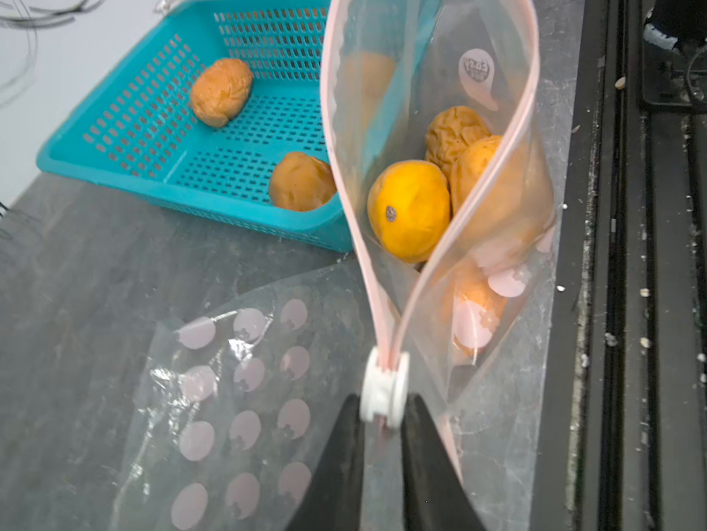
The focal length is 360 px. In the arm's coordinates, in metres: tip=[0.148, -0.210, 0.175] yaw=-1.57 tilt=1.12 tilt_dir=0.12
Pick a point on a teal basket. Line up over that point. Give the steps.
Teal basket: at (134, 142)
Spot straight below the gripper: (384, 420)
Error right in the picture: about -0.319 m
Error up in the picture: about 0.294 m
Picture right, in the arm's axes = (cos(yaw), sin(yaw)) = (cos(-1.57), sin(-1.57)) = (0.001, -1.000)
Picture up, in the arm's axes = (-sin(yaw), cos(yaw)) = (1.000, 0.001)
Move = error right * picture right + error up * picture up = -0.319 * (0.001, -1.000) + 0.294 * (1.000, 0.001) = (0.294, 0.319) m
New position = tip + move = (0.148, -0.210) + (0.294, 0.319) = (0.442, 0.109) m
Length of the move = sqrt(0.294^2 + 0.319^2) = 0.434 m
Already lined up (within 0.02 m)? 0.434 >= 0.02, so no
